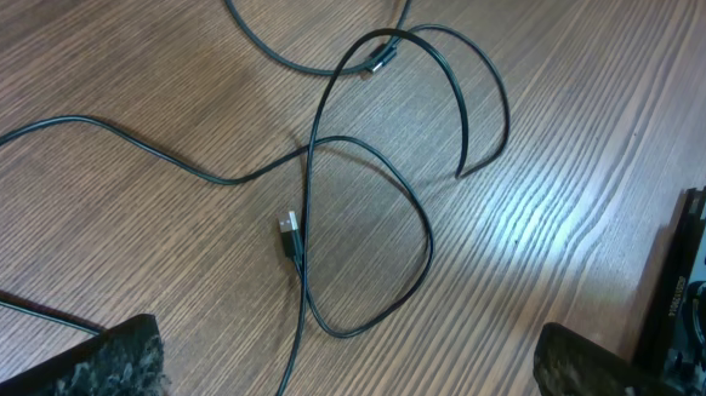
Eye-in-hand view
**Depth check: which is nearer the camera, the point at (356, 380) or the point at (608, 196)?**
The point at (356, 380).

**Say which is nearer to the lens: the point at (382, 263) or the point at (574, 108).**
The point at (382, 263).

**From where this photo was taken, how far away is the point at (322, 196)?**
0.274 m.

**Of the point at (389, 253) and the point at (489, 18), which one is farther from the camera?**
The point at (489, 18).

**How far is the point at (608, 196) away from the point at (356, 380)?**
0.303 m.

